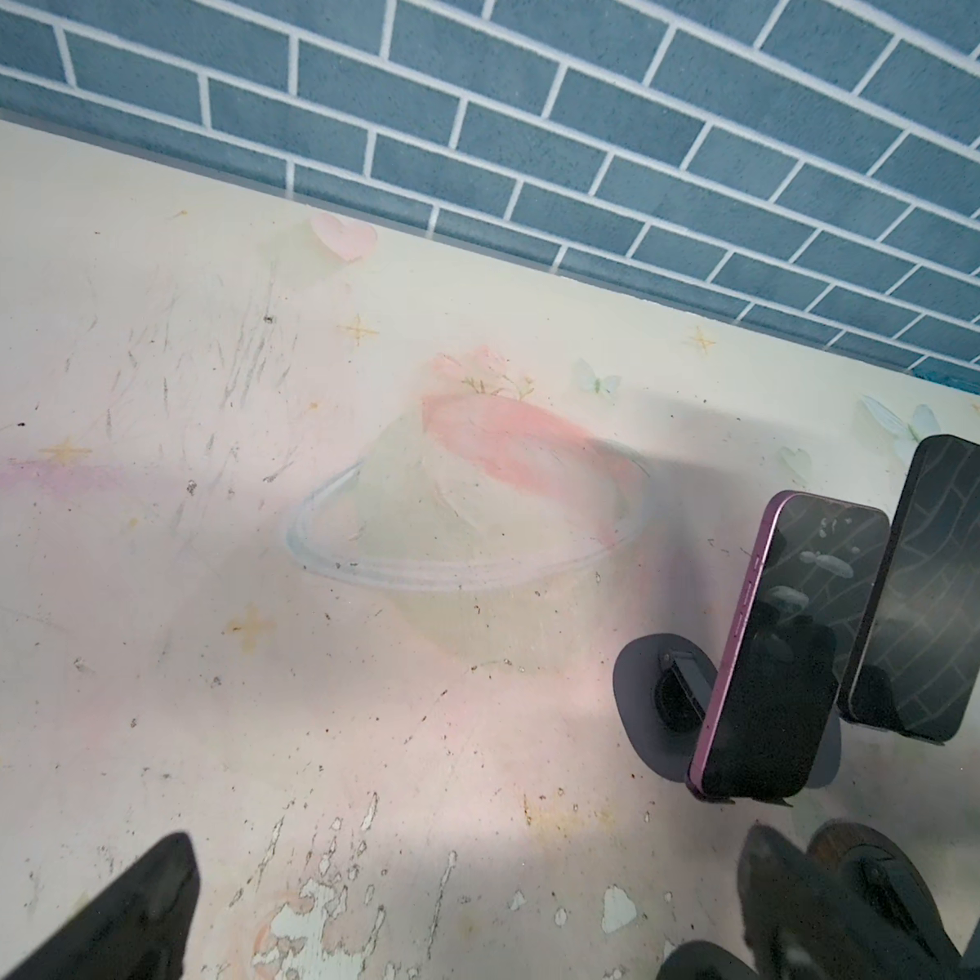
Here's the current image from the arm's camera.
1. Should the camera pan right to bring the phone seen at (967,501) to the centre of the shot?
yes
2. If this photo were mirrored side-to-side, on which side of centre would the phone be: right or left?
left
